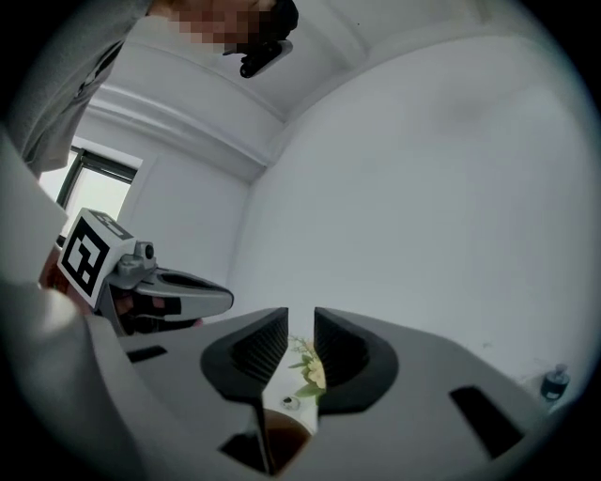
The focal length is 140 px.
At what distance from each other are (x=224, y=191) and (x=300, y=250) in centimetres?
111.3

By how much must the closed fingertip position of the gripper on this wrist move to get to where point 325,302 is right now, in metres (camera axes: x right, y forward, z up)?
(0.088, 0.332, -0.155)

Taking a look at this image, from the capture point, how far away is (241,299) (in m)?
0.879

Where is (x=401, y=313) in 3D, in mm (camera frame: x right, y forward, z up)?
(241, 273, -179)

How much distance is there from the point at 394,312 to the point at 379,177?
1.311 feet

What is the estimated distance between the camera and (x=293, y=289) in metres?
0.562

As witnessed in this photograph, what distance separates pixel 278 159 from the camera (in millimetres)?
1085

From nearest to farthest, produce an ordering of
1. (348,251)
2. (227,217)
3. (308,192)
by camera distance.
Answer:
(348,251), (308,192), (227,217)

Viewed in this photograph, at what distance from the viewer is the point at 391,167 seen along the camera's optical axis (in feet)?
1.245

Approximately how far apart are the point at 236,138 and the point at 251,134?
2.254 feet

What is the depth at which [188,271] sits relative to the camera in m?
0.998

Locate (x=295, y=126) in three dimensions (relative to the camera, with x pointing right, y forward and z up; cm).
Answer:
(-4.7, 106.9, 100.3)

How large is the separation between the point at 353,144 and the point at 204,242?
4.274ft

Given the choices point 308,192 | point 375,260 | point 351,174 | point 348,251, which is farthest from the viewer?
point 308,192

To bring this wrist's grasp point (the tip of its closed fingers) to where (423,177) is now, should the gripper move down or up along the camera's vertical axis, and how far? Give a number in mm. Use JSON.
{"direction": "up", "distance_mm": 224}

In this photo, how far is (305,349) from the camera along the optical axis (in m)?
0.283

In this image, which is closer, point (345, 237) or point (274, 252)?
point (345, 237)

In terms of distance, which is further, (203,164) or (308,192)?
(203,164)

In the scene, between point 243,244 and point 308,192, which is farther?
point 243,244

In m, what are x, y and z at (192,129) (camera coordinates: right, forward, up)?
(-0.833, 0.760, 0.841)

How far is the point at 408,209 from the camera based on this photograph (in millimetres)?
322

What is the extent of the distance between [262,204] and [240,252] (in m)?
0.426

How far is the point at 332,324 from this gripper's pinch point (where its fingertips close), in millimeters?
35

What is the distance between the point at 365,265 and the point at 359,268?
22 mm

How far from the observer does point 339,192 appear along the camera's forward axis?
518mm

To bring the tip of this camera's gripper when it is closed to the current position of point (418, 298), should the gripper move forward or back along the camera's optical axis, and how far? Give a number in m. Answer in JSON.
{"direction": "forward", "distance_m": 0.150}

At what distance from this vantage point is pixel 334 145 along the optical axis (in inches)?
23.97
